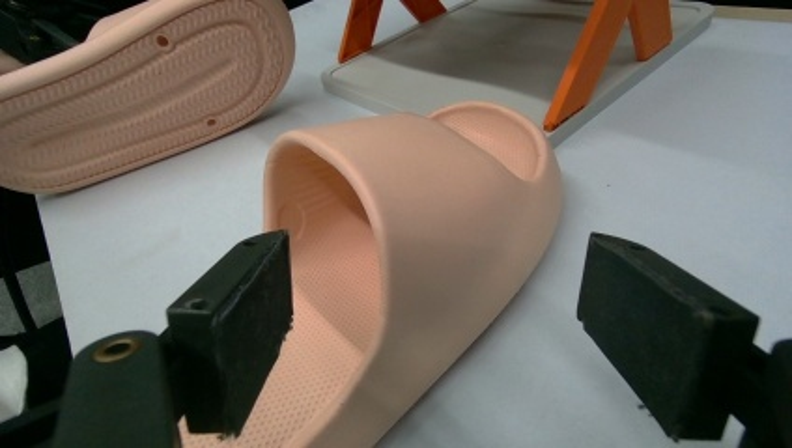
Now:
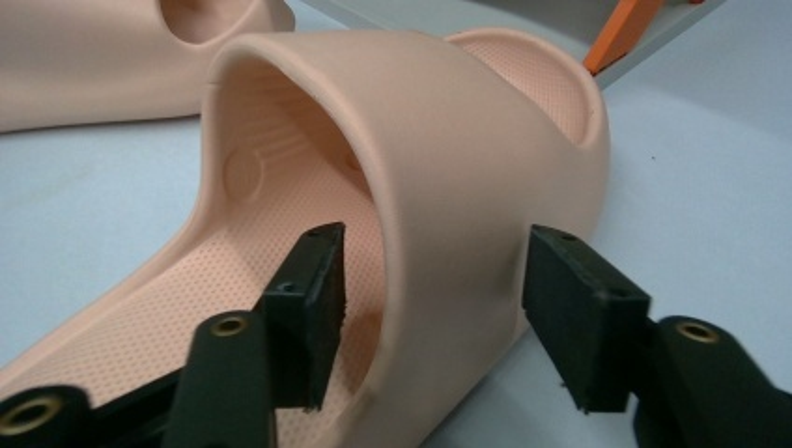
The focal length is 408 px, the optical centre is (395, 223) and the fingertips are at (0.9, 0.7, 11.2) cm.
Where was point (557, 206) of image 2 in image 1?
[513, 228]
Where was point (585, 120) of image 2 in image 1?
[535, 162]
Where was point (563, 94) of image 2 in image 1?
[519, 145]
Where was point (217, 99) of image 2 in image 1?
[273, 172]
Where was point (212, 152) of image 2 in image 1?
[270, 206]
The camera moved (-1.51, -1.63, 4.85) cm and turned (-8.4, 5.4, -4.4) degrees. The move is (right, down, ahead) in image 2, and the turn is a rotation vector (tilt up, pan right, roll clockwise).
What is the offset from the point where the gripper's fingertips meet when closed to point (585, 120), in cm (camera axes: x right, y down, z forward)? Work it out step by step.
Match in image 1: (535, 162)
Lens distortion: small
Without the rotation = (535, 162) rotated by (8.4, -5.4, 4.4) degrees = (503, 111)
Shift in x = 503 − 585 = -82 px
Pixels from centre = 503 − 395 = 108 px
Depth = (focal length × move right − pixels from centre × move ahead) / shift = (408 × (-1.51) − 108 × 4.85) / (-82) = (-616.08 − 523.8) / (-82) = -1139.88 / (-82) = 13.9 cm
Right of the camera = (x − centre x) × depth / focal length = (585 − 395) × 13.9 / 408 = 6.5 cm
Down from the camera = (y − centre y) × depth / focal length = (120 − 223) × 13.9 / 408 = -3.5 cm
Offset = (right, down, depth) − fingertips = (6.5, -3.5, 13.9) − (0.9, 0.7, 11.2) = (5.6, -4.2, 2.7) cm
If I closed now, would that point be between the fingertips? no
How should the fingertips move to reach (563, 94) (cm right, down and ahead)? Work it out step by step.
Match in image 1: (519, 145)
Lens distortion: small
Without the rotation = (519, 145) rotated by (8.4, -5.4, 4.4) degrees = (490, 92)
Shift in x = 490 − 563 = -73 px
Pixels from centre = 490 − 395 = 95 px
Depth = (focal length × move right − pixels from centre × move ahead) / shift = (408 × (-1.51) − 95 × 4.85) / (-73) = (-616.08 − 460.75) / (-73) = -1076.83 / (-73) = 14.8 cm
Right of the camera = (x − centre x) × depth / focal length = (563 − 395) × 14.8 / 408 = 6.1 cm
Down from the camera = (y − centre y) × depth / focal length = (94 − 223) × 14.8 / 408 = -4.7 cm
Offset = (right, down, depth) − fingertips = (6.1, -4.7, 14.8) − (0.9, 0.7, 11.2) = (5.2, -5.4, 3.6) cm
If I closed now, would that point be between the fingertips? no
